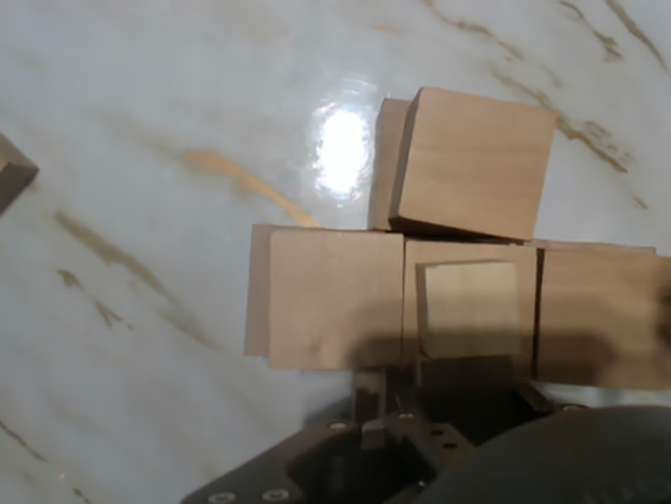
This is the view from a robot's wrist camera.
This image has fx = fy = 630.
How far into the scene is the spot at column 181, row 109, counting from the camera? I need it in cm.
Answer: 33.7
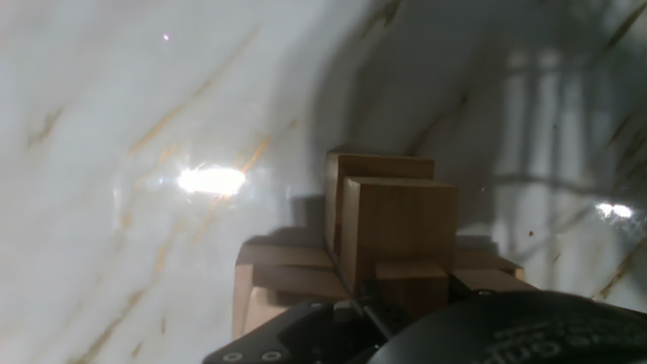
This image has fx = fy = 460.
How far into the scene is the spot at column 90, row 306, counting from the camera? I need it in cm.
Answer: 30.9
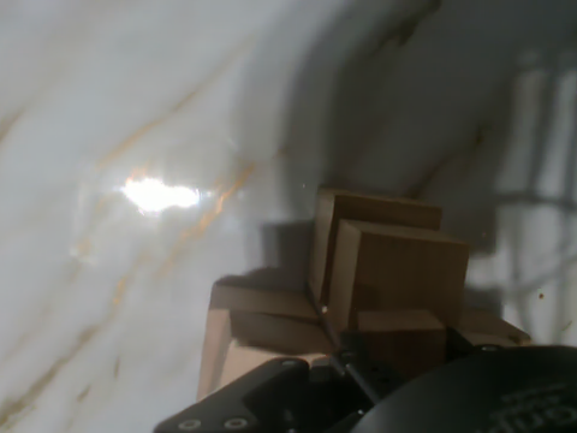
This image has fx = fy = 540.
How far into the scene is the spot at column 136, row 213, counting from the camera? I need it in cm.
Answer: 32.3
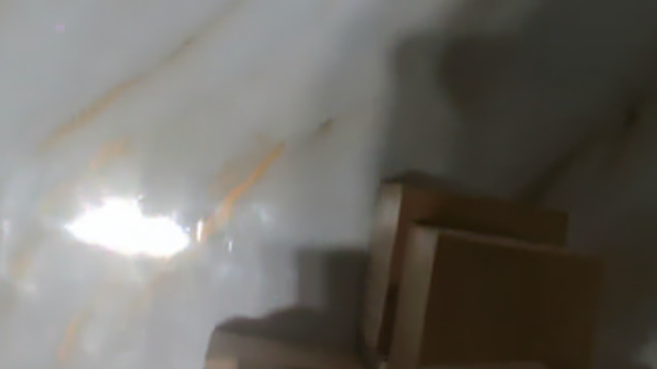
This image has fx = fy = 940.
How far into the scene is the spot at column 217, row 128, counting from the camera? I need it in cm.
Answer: 36.8
